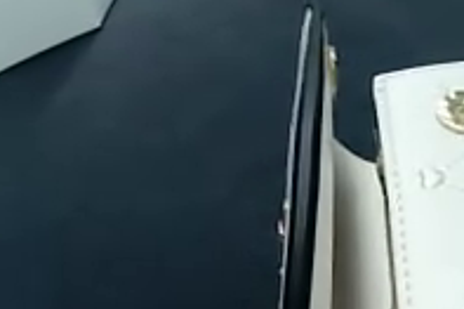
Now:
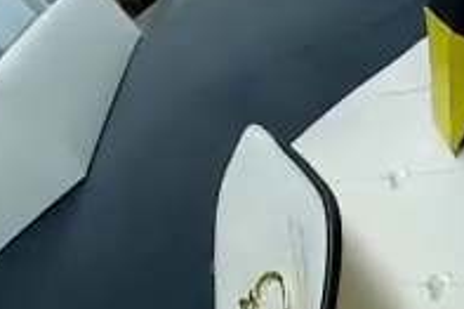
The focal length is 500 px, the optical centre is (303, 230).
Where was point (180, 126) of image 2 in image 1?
[231, 2]
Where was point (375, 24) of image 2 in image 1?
out of view
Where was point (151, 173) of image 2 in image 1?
[190, 45]
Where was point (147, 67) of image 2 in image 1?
out of view
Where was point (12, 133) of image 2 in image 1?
out of view
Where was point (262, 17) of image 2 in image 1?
out of view
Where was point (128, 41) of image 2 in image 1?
out of view
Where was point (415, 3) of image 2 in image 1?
out of view
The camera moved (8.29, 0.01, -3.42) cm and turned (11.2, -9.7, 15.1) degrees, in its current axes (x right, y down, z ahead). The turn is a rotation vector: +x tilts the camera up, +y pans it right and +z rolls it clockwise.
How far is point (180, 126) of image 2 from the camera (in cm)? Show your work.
Match in image 1: (231, 2)
Lens distortion: too large to triangulate
Depth ≈ 43.6 cm
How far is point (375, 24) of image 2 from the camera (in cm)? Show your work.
Match in image 1: out of view, so can't triangulate
Depth ≈ 35.1 cm
